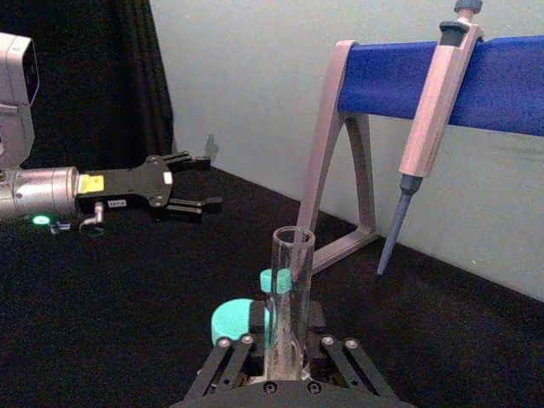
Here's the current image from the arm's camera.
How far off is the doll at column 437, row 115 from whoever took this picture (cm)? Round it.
not in this picture
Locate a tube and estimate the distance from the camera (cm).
column 291, row 289, 13 centimeters
